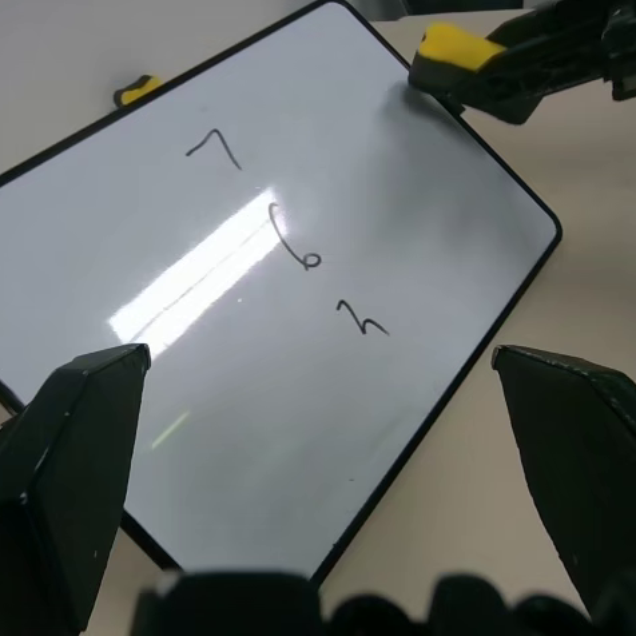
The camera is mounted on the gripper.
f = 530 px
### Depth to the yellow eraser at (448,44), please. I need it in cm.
approximately 25.9 cm

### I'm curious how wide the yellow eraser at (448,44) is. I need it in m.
approximately 0.016 m

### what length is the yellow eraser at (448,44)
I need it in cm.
approximately 3.6 cm

